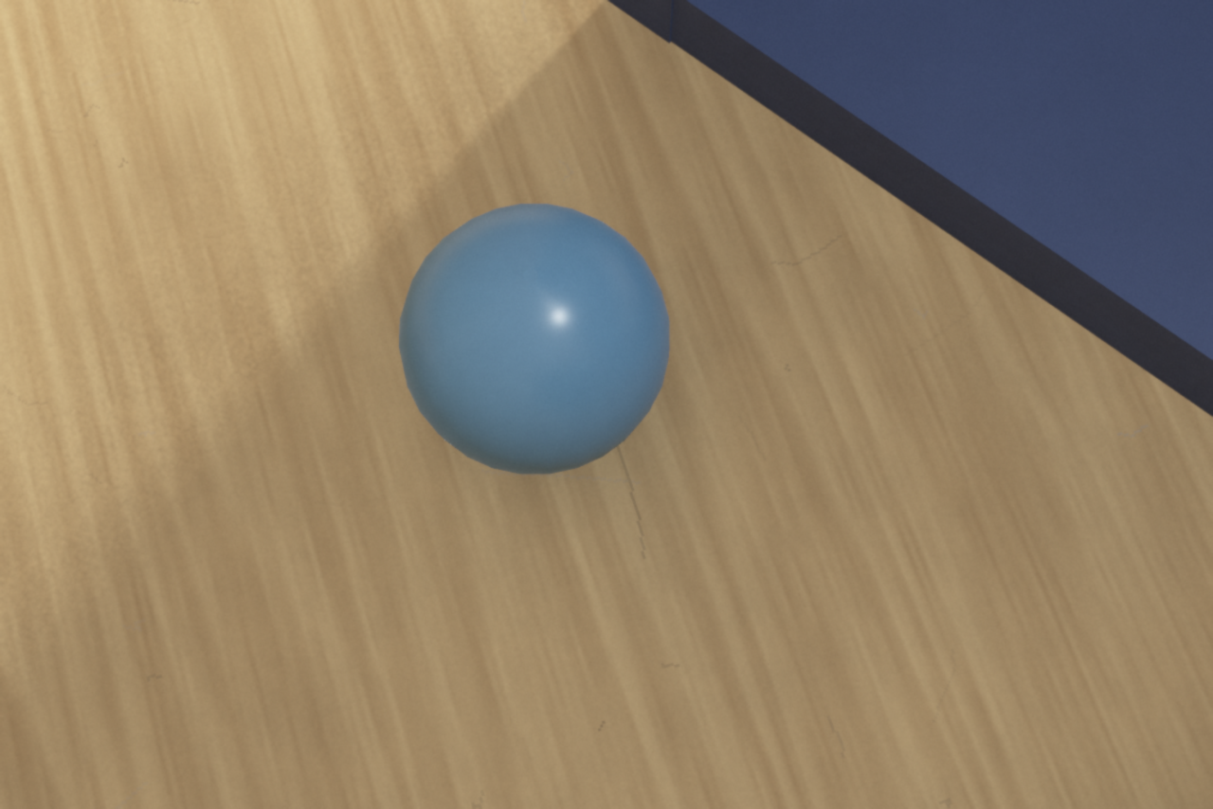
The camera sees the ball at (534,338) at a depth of 0.285 m.
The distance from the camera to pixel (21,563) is 0.313 m.
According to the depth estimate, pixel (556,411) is 0.289 m from the camera.
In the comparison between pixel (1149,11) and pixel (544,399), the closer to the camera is pixel (544,399).
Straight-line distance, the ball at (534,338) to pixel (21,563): 0.096 m.
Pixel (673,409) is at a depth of 0.325 m.
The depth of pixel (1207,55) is 0.336 m.
